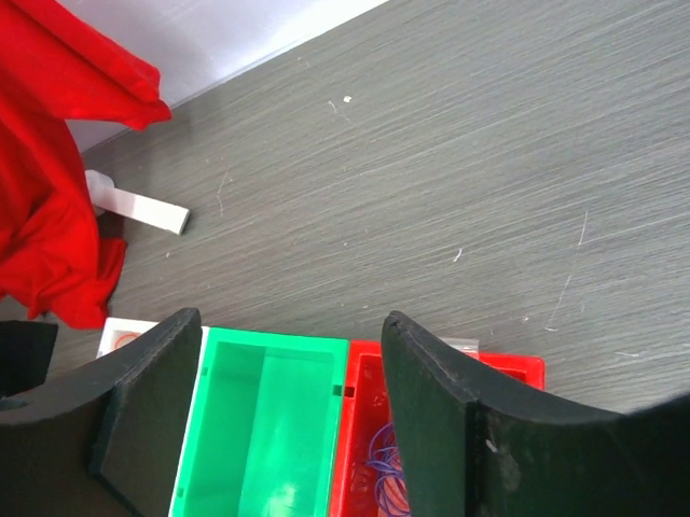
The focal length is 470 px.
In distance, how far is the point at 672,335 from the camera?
32.9 cm

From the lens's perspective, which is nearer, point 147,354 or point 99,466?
point 99,466

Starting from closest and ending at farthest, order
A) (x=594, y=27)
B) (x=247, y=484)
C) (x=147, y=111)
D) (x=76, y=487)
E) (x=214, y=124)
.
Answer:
(x=76, y=487)
(x=247, y=484)
(x=594, y=27)
(x=147, y=111)
(x=214, y=124)

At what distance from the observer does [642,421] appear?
0.142 ft

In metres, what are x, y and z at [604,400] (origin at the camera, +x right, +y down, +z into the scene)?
(0.173, 0.095, 0.329)

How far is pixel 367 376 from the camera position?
1.053ft

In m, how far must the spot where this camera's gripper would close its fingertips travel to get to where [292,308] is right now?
0.291

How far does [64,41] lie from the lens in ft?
1.213

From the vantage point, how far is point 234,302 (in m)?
0.462

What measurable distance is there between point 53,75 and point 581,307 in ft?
1.548

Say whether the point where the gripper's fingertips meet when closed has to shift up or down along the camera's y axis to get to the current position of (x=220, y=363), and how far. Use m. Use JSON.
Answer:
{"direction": "down", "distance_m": 0.064}

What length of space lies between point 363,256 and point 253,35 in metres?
0.319

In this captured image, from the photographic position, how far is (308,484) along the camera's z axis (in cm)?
37.5

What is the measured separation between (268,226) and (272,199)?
3.0 centimetres

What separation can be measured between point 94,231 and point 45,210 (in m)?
0.134

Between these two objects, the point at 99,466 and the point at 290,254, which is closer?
the point at 99,466

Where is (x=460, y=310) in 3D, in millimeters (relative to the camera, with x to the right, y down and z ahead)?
(91, 42, 382)

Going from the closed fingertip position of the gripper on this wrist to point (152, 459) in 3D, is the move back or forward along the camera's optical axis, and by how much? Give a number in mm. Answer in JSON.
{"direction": "back", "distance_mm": 52}

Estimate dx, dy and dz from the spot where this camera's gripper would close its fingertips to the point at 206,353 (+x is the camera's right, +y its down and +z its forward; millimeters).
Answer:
(-92, 56, 211)

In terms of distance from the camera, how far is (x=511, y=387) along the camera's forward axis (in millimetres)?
87

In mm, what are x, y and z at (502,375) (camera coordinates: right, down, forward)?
(31, 23, 95)

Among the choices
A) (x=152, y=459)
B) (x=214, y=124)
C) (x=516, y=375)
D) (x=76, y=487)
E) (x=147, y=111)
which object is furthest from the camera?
(x=214, y=124)

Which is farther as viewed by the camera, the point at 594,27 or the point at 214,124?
the point at 214,124

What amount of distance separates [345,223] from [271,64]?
243mm

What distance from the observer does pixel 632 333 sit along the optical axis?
13.25 inches

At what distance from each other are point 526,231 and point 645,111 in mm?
127

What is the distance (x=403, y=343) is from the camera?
121 mm
